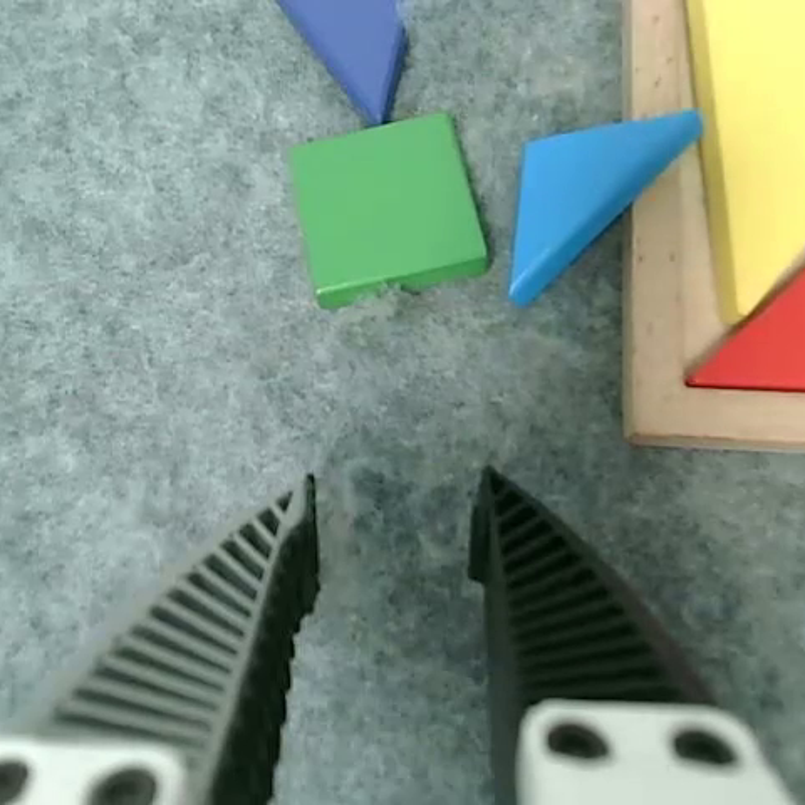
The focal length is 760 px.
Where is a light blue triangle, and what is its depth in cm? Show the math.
Position in the image: (584, 195)
Endpoints: (538, 139), (614, 217)
Apparent span = √((614 − 538)² + (217 − 139)²) = 109 px
True span ≈ 2.3 cm
Depth = focal length × true span ÷ apparent span = 760 × 2.3 ÷ 109 = 16.0 cm
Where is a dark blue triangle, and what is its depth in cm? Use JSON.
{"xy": [356, 41], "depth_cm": 16.4}
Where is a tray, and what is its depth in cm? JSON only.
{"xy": [649, 252], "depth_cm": 14.8}
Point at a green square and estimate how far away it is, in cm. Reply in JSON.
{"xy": [388, 205], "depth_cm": 15.4}
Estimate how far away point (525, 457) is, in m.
0.151
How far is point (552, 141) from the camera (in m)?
0.152
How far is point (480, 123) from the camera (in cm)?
16.6
